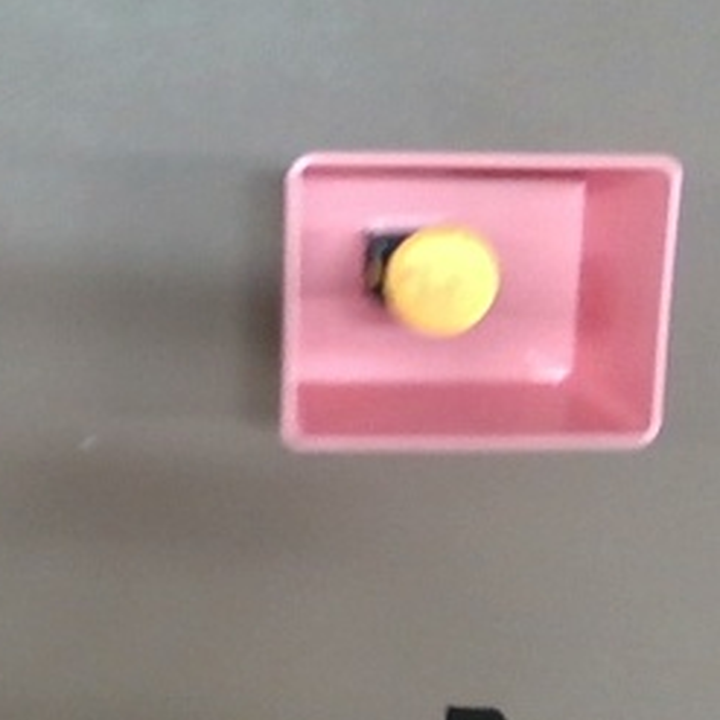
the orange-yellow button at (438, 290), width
41 mm
